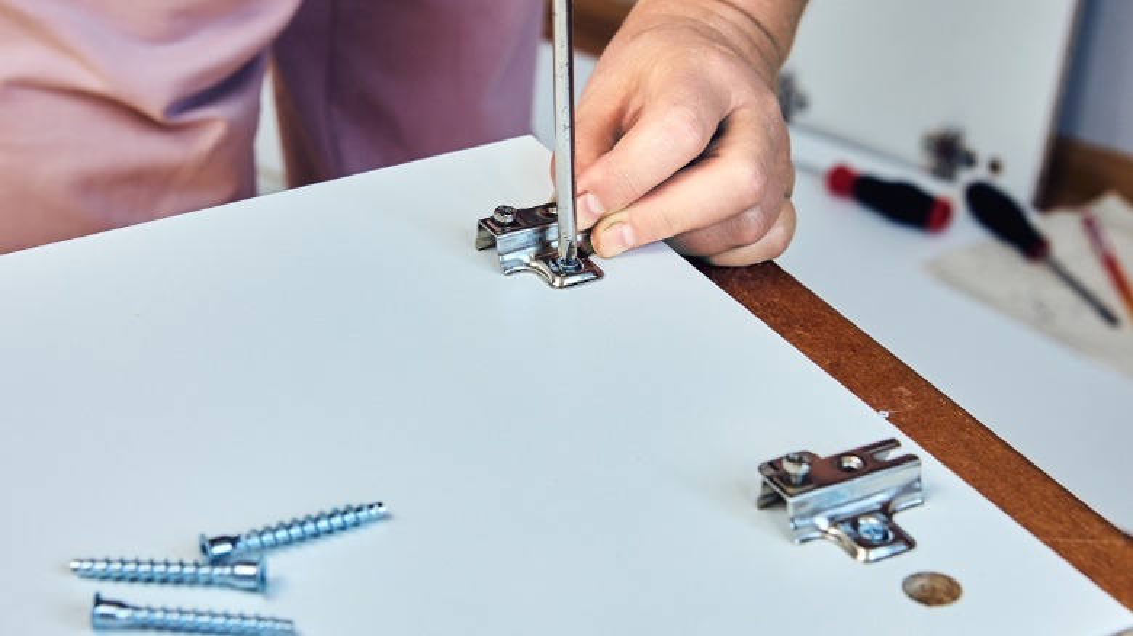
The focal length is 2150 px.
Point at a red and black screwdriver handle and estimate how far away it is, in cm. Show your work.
Location: (892, 199)
Opposite edges: (827, 174), (950, 219)
Apparent span = √((950 - 827)² + (219 - 174)²) = 131 px
True span ≈ 7.8 cm
Depth = focal length · true span / apparent span = 2150 · 7.8 / 131 = 128.0 cm
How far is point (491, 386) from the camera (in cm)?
61.3
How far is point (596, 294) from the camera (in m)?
0.662
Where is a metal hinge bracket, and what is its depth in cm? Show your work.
Location: (847, 497)
Opposite edges: (761, 485), (920, 504)
Apparent span = √((920 - 761)² + (504 - 485)²) = 160 px
True span ≈ 4.2 cm
Depth = focal length · true span / apparent span = 2150 · 4.2 / 160 = 56.4 cm
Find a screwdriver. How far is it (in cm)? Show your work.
Location: (1024, 238)
Opposite edges: (968, 186), (1116, 324)
Apparent span = √((1116 - 968)² + (324 - 186)²) = 202 px
True span ≈ 12.0 cm
Depth = focal length · true span / apparent span = 2150 · 12.0 / 202 = 127.7 cm
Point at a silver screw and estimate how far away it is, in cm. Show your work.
Location: (175, 572)
Opposite edges: (70, 567), (266, 577)
Apparent span = √((266 - 70)² + (577 - 567)²) = 196 px
True span ≈ 5.0 cm
Depth = focal length · true span / apparent span = 2150 · 5.0 / 196 = 54.8 cm
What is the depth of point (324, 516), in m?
0.560
